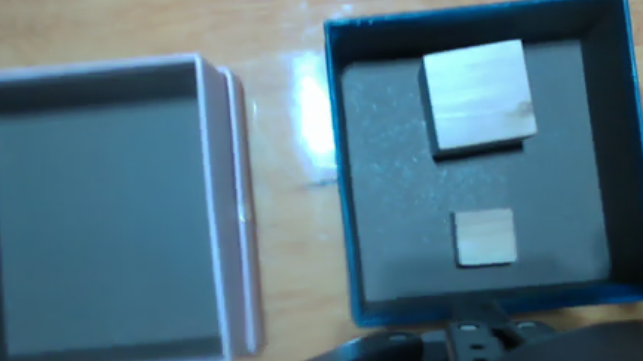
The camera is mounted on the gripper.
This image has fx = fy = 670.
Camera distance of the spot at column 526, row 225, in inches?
15.0 inches
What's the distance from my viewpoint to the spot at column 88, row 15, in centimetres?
40.9 centimetres
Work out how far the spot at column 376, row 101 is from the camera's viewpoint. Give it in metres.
0.389 metres
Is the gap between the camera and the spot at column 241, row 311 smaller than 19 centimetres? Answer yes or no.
no
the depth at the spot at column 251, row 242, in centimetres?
38.6 centimetres
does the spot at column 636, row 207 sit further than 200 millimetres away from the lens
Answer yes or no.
yes
